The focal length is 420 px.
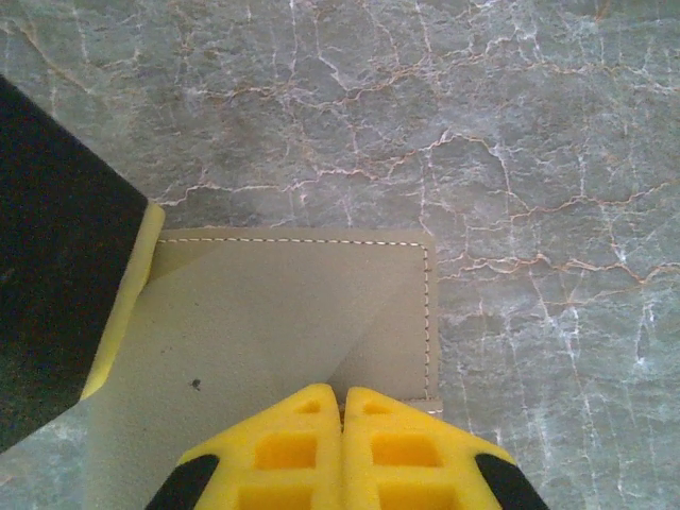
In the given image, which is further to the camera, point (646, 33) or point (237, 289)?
point (646, 33)

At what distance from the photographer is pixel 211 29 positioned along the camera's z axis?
112 mm

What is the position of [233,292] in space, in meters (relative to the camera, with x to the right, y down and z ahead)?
(-0.028, 0.010, 0.106)

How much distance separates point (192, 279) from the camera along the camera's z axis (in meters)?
0.105

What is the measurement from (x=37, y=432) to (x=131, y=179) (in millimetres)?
67

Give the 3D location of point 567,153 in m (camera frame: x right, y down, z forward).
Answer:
(0.066, -0.029, 0.122)

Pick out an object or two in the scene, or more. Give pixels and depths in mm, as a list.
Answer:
- card holder (276,309): 106 mm

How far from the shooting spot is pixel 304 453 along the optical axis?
0.072 meters

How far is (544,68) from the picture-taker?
4.83 inches

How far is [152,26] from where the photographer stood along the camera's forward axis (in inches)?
4.35

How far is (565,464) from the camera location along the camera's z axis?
0.383ft

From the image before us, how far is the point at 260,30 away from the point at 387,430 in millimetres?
106

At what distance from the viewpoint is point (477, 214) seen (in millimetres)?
118

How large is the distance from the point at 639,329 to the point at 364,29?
11.9cm

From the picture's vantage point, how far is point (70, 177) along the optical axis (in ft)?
0.164

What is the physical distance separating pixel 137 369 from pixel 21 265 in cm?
6.4
